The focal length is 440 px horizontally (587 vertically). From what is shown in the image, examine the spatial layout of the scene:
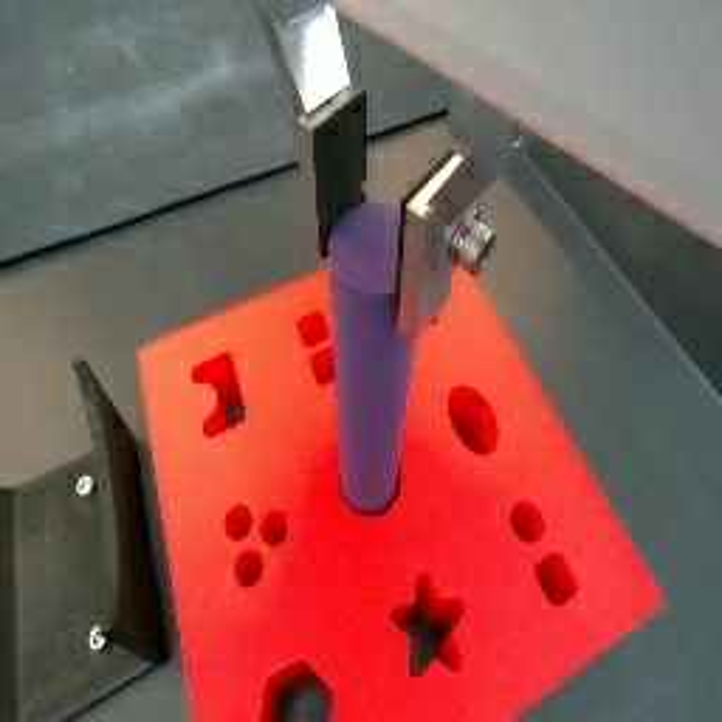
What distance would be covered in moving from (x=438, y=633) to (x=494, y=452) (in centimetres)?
8.4

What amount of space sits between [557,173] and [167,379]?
1.248 ft

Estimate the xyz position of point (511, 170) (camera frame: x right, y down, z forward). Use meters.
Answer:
(0.162, -0.146, 0.447)

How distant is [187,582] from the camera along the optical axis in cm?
22.5

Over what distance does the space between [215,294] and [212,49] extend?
0.182 meters

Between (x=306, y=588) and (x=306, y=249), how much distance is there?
9.27 inches

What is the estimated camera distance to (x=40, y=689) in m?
0.241

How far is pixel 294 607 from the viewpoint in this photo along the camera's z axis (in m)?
0.220

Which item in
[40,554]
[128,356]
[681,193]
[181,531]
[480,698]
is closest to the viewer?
[681,193]

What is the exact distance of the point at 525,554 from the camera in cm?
23.3

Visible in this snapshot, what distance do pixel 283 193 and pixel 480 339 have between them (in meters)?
0.231

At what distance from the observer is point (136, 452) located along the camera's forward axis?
0.304 meters

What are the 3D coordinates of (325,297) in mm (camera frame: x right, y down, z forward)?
(-19, -33, 306)

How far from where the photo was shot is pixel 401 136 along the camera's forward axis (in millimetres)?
469

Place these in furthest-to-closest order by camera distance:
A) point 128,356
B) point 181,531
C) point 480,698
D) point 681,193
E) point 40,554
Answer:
point 128,356 > point 40,554 > point 181,531 > point 480,698 > point 681,193

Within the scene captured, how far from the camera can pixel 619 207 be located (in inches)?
14.78

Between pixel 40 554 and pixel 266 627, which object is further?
pixel 40 554

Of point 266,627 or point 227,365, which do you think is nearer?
point 266,627

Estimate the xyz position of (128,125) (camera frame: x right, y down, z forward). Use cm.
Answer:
(-20.3, -16.0, 39.4)

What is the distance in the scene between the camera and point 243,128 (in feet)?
1.390

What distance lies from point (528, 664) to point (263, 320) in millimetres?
214

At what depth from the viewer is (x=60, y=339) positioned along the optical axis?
13.69 inches

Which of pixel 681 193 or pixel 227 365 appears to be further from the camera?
pixel 227 365
